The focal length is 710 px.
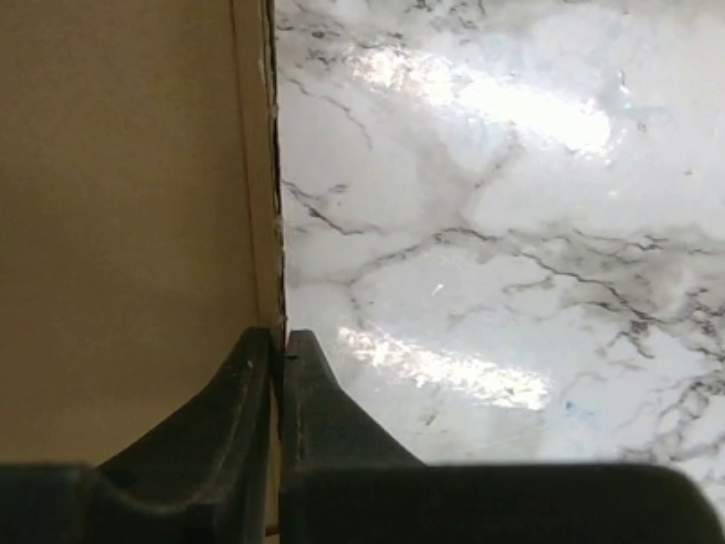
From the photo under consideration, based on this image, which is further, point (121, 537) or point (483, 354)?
point (483, 354)

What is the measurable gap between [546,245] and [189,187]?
0.367 ft

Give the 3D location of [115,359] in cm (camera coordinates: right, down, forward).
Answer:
(-5.9, 2.1, 16.5)

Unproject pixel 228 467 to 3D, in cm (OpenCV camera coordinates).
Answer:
(-1.5, 2.2, 8.0)

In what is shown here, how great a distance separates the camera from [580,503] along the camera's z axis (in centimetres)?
3.4

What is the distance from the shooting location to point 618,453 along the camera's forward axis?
0.236 m

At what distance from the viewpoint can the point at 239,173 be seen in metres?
0.157

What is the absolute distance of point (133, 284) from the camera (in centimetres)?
16.0

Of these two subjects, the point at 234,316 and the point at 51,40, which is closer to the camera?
the point at 51,40

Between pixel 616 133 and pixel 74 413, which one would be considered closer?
pixel 74 413

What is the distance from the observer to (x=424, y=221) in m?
0.208

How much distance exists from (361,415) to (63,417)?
0.103 m

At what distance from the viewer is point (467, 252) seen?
212 millimetres

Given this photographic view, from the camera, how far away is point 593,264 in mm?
219

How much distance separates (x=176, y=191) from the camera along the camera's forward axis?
15.5 cm

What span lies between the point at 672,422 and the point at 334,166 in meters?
0.139

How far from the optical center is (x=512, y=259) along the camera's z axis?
0.705 ft

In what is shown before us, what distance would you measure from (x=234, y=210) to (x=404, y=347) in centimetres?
8.0

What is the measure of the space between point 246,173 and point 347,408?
0.246ft

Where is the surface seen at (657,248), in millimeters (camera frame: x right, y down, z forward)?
(90, -7, 221)

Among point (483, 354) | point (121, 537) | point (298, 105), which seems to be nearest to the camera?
point (121, 537)

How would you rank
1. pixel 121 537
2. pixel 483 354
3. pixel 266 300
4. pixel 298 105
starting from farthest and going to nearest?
1. pixel 483 354
2. pixel 298 105
3. pixel 266 300
4. pixel 121 537

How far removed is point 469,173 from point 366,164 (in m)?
0.030
